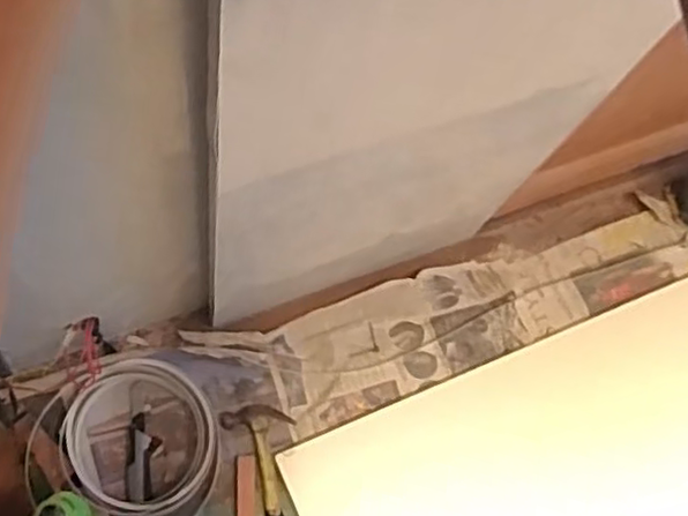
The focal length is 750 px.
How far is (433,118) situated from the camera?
3.843ft

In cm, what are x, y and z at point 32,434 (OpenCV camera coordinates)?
(-42.1, 24.1, 97.7)

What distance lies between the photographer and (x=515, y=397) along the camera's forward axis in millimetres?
1126

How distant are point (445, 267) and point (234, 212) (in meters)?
0.331

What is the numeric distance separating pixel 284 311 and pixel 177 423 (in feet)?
0.727

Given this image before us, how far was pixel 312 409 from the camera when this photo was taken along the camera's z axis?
3.578ft

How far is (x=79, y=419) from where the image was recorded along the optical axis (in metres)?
1.012

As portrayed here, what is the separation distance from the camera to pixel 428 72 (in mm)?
1119

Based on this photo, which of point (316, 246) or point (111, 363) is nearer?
point (111, 363)

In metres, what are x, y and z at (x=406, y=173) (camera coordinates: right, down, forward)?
(0.096, -0.133, 1.209)

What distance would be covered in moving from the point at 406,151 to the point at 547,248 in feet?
0.878

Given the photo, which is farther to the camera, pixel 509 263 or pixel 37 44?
pixel 509 263

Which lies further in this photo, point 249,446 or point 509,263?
point 509,263

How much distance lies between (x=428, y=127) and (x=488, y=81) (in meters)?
0.108

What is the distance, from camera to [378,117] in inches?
44.78

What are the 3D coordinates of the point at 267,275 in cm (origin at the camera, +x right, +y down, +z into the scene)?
(-12.1, 2.7, 117.3)

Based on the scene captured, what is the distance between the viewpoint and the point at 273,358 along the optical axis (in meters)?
1.093

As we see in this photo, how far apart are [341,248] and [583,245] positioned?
37.3 cm

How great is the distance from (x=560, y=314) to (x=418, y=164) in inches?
12.16

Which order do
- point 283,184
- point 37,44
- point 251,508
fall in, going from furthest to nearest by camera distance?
point 283,184, point 251,508, point 37,44

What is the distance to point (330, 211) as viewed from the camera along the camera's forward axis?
3.897 ft

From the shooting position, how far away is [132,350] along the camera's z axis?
3.521 feet

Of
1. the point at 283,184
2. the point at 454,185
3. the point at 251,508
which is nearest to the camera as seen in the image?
the point at 251,508
